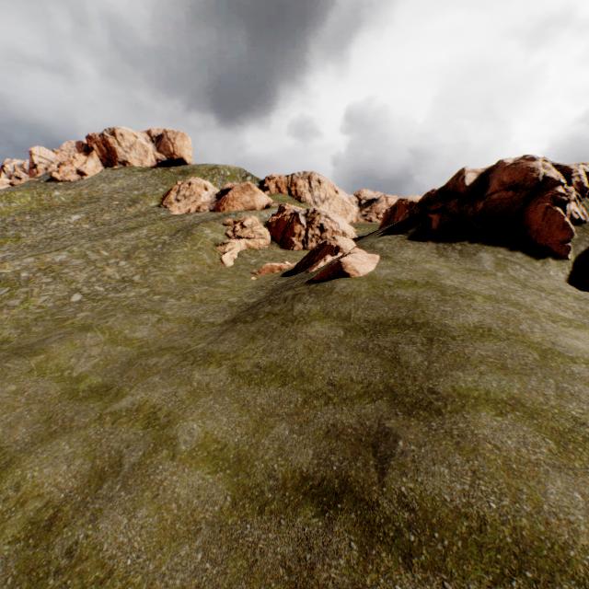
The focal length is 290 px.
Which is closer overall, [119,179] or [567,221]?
[567,221]

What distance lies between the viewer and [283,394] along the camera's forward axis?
31.8 feet

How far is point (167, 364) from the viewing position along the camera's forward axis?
1234 centimetres

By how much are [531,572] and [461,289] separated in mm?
10313

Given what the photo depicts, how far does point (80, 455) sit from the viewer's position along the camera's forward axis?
8.53m

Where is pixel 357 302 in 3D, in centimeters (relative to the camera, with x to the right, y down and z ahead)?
(282, 35, 1317)

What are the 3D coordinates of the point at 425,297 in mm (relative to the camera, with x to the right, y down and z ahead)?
(5580, 137, 12531)

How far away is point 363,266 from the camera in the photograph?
15.9 m

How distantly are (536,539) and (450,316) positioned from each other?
732 cm

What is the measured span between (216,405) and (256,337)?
12.1 feet

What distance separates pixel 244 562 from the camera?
18.4 ft

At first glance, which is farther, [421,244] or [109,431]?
[421,244]

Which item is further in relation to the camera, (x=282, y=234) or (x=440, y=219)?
(x=282, y=234)

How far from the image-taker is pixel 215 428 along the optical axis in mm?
8867

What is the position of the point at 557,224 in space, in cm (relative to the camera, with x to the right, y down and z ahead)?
(1409, -377, 1579)

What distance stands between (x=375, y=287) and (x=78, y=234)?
43.9 m

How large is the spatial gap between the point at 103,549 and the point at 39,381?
911 cm

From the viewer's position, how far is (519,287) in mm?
13398

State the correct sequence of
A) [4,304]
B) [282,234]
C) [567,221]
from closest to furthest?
[567,221]
[4,304]
[282,234]

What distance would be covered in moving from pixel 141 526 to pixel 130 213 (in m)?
53.2

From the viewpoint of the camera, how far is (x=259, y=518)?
634 centimetres

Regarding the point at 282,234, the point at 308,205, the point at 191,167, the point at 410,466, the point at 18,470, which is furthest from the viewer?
the point at 191,167

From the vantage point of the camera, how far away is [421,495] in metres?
5.69
